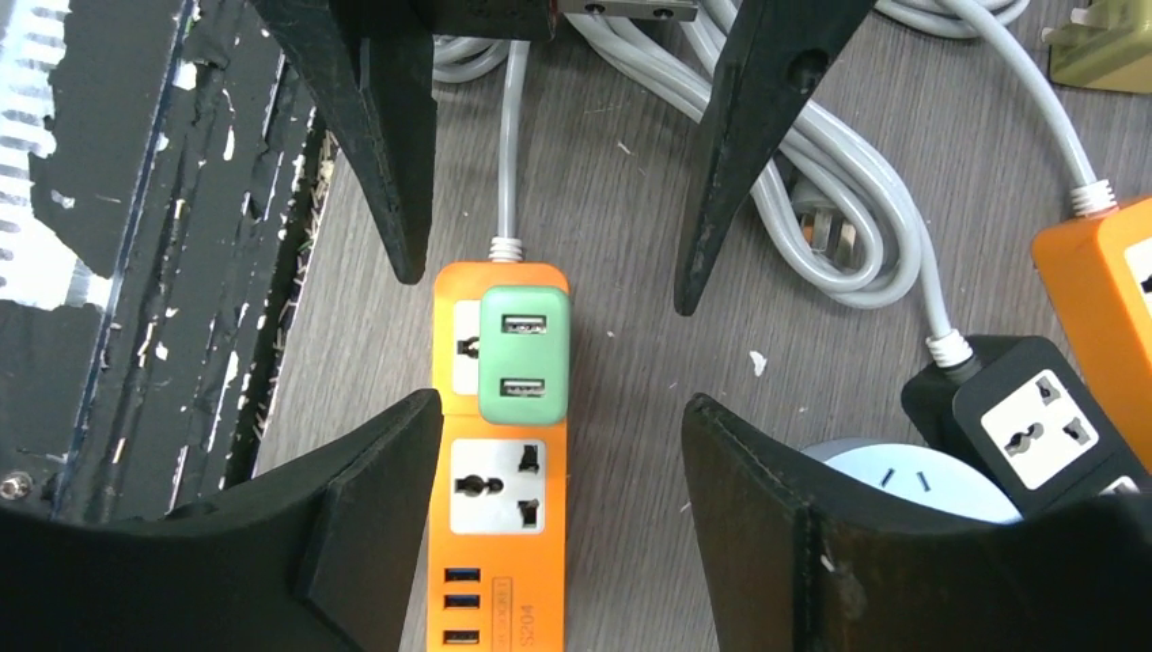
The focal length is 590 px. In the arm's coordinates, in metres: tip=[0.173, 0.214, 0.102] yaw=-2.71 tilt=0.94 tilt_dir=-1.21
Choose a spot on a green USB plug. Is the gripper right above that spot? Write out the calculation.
Green USB plug: at (526, 326)
Going straight down, the gripper lands at: (553, 401)
Offset right in the image ≈ -0.008 m
Offset up in the image ≈ 0.020 m
Image right, in the arm's axes = (cos(yaw), sin(yaw)) = (cos(-2.71), sin(-2.71)) = (-0.908, -0.418)
Image up, in the arm's axes = (-sin(yaw), cos(yaw)) = (0.418, -0.908)
Move = offset right × image right + offset up × image up = -0.008 × (-0.908, -0.418) + 0.020 × (0.418, -0.908) = (0.016, -0.015) m
Goal = tip + move = (0.173, 0.214) + (0.016, -0.015) = (0.189, 0.199) m
Distance to move = √(0.016² + (-0.015)²) = 0.022 m
Lined up (within 0.02 m)? 0.022 ≥ 0.02, so no
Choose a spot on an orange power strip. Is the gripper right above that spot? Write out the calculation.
Orange power strip: at (497, 505)
Going straight down, the gripper lands at: (553, 401)
Offset right in the image ≈ -0.017 m
Offset up in the image ≈ -0.039 m
Image right, in the arm's axes = (cos(yaw), sin(yaw)) = (cos(-2.71), sin(-2.71)) = (-0.908, -0.418)
Image up, in the arm's axes = (-sin(yaw), cos(yaw)) = (0.418, -0.908)
Move = offset right × image right + offset up × image up = -0.017 × (-0.908, -0.418) + (-0.039) × (0.418, -0.908) = (-0.001, 0.043) m
Goal = tip + move = (0.173, 0.214) + (-0.001, 0.043) = (0.172, 0.257) m
Distance to move = √((-0.001)² + 0.043²) = 0.043 m
Lined up (within 0.02 m)? 0.043 ≥ 0.02, so no
